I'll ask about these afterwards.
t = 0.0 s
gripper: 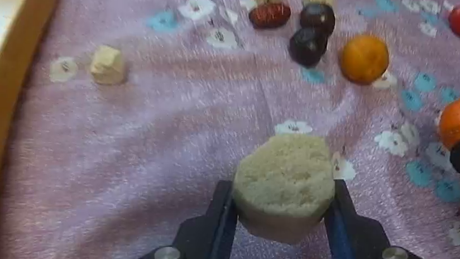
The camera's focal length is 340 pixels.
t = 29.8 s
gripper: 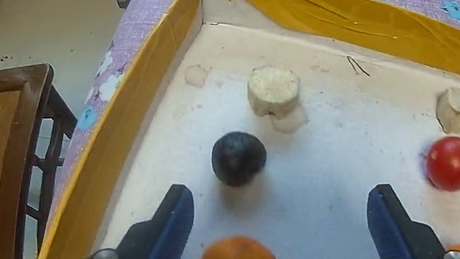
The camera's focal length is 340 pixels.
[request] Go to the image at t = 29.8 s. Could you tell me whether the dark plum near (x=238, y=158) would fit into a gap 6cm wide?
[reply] Yes.
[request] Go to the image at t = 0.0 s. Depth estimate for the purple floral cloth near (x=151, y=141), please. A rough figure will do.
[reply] 16cm.
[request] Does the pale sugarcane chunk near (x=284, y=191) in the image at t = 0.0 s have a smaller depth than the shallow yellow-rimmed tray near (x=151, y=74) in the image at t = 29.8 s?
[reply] Yes.
